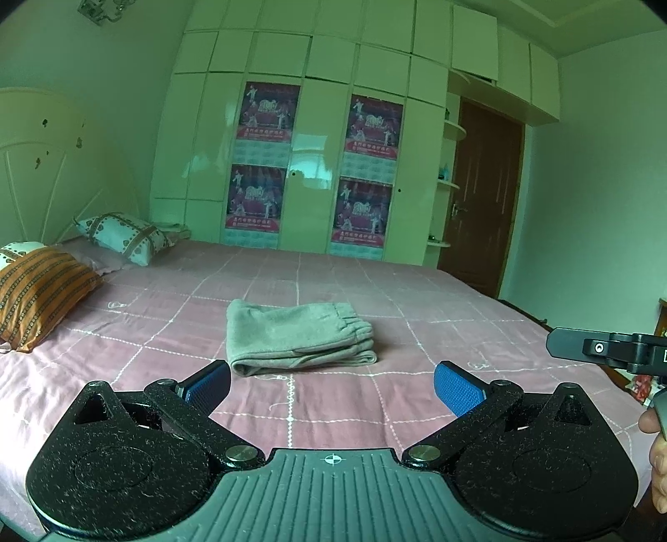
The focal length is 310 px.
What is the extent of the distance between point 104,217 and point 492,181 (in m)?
3.282

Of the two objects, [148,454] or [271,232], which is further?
[271,232]

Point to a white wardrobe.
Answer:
(317, 138)

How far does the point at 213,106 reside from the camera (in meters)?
1.889

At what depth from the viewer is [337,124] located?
2073mm

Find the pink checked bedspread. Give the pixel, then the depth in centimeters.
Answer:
(417,300), 109.3 centimeters

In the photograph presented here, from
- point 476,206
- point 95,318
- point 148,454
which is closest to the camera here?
point 148,454

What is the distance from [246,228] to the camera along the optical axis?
87.17 inches

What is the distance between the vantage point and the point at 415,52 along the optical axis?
1.915m

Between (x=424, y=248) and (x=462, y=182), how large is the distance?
0.969 m

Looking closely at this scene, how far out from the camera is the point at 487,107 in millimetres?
2524

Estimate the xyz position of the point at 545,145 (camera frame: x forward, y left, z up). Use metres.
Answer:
(2.421, -2.216, 1.471)

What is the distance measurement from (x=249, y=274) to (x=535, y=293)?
284.3cm

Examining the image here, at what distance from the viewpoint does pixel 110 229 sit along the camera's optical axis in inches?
39.04

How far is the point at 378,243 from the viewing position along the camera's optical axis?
2.389 metres

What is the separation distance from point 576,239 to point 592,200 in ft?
1.280

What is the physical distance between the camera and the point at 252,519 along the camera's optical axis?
0.142ft

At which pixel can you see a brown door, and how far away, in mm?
[480,200], 2885 mm

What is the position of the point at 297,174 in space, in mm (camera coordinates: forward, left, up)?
(2155, 247, 814)

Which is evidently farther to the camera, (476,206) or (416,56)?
(476,206)
